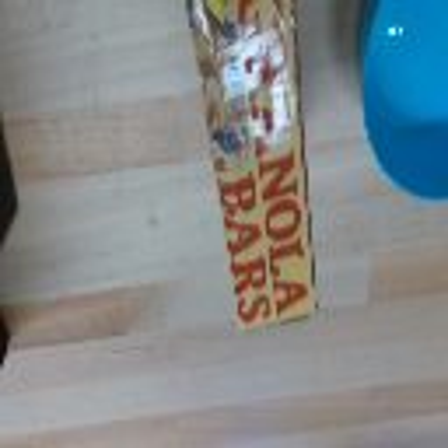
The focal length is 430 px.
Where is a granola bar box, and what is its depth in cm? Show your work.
Pixel: (264, 159)
Edge pixels: (215, 165), (302, 159)
Size in the image = sqrt((302 - 215)**2 + (165 - 159)**2) = 87 px
Real size ~ 3.3 cm
Depth = focal length * real size / size in the image = 430 * 3.3 / 87 = 16.3 cm
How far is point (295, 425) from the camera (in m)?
0.410
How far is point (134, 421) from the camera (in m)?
0.403
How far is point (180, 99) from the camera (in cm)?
28.5
